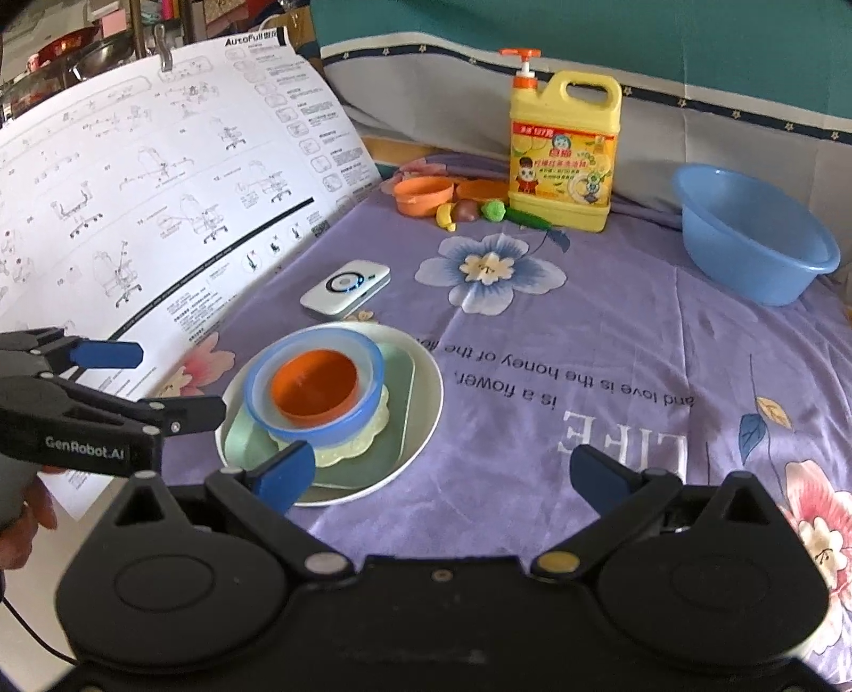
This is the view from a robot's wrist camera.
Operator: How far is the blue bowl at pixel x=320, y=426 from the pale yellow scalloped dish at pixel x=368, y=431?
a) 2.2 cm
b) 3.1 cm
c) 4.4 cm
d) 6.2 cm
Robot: c
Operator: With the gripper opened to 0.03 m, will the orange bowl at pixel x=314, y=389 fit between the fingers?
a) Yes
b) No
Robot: b
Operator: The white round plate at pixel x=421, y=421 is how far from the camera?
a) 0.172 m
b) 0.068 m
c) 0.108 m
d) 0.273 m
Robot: d
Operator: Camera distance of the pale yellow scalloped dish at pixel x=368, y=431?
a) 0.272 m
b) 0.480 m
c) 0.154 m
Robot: a
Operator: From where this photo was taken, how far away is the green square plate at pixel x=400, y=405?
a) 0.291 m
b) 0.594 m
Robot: a
